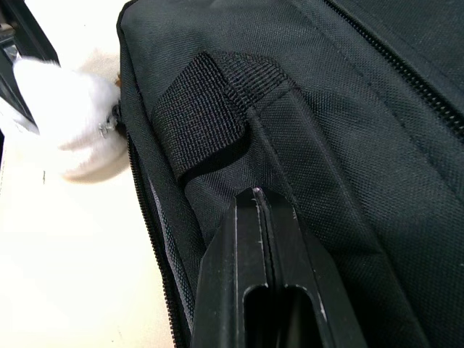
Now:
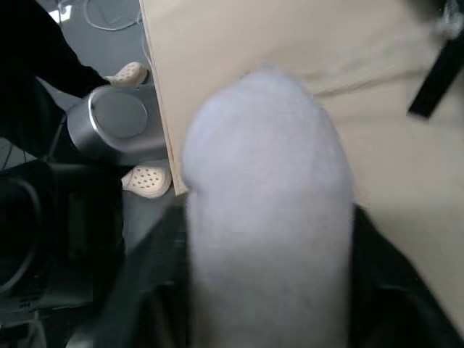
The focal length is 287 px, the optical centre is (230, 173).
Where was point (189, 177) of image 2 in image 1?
moved
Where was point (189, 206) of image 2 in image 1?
moved
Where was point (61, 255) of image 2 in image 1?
out of view
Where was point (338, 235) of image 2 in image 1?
out of view
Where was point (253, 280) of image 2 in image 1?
out of view
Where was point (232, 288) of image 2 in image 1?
out of view
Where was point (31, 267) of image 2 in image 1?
out of view
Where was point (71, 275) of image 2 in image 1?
out of view
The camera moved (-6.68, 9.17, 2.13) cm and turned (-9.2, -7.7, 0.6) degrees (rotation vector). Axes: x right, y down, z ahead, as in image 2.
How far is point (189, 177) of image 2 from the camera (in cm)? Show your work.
In image 1: it moved, so can't triangulate
Depth by eye ≈ 7.4 cm
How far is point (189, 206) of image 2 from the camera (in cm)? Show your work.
In image 1: it moved, so can't triangulate
Depth by eye ≈ 7.3 cm
